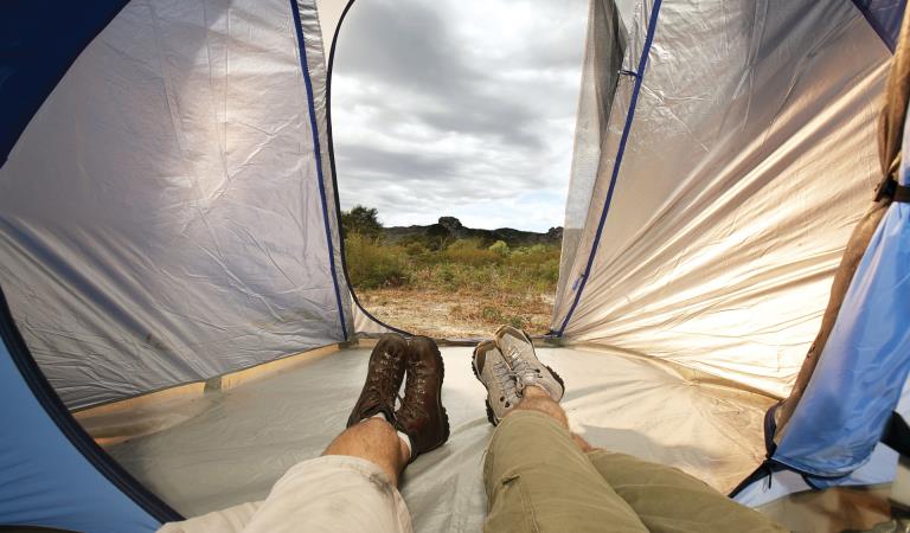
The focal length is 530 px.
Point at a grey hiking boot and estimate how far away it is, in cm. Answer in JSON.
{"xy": [495, 380], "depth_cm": 129.4}
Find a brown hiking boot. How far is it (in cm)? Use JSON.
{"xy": [423, 399], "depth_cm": 125.0}
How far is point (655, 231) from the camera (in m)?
1.59
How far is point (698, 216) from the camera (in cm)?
151.6
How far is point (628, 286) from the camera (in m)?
1.68
